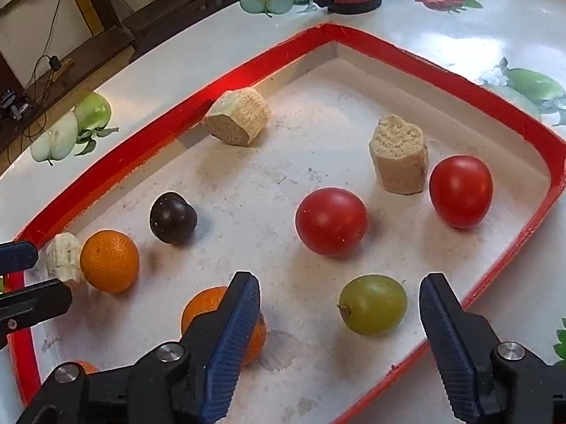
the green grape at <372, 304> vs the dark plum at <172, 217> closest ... the green grape
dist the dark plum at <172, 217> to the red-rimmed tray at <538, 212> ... 18.2 cm
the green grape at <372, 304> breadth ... 2.8 cm
